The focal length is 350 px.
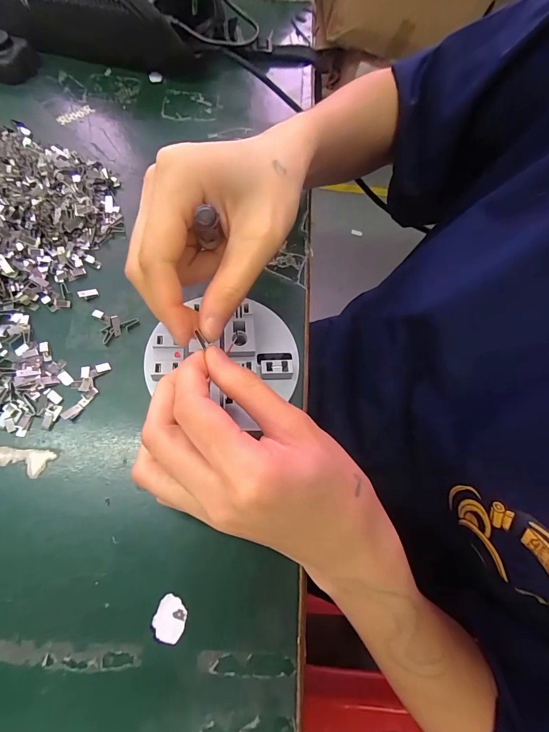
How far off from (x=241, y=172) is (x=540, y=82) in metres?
0.188

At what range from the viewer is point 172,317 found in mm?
160

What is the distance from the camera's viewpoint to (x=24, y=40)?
0.328 m

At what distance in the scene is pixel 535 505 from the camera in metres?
0.187

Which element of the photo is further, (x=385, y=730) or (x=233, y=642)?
(x=385, y=730)

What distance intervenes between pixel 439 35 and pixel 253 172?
1.428 meters

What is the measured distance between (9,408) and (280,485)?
191 mm

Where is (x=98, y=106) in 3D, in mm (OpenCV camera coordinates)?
(-180, -260, 330)

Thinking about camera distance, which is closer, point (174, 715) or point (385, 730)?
point (174, 715)

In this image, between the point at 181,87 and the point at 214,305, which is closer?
the point at 214,305

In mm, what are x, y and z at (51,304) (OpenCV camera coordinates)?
(-170, -46, 245)

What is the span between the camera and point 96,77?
1.149ft

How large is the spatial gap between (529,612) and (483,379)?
124mm

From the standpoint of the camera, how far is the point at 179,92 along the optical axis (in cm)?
35.3

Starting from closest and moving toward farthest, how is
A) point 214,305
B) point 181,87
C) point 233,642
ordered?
point 214,305
point 233,642
point 181,87

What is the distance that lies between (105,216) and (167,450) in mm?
229

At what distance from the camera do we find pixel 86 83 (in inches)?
13.55

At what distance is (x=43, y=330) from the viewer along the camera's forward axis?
237 millimetres

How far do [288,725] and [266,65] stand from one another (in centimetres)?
55.5

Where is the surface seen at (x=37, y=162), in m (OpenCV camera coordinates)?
(-0.203, -0.172, 0.273)

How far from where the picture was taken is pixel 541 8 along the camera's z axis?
0.225 m

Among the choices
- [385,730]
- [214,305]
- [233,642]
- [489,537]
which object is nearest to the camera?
[214,305]

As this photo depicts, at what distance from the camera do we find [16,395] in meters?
0.214
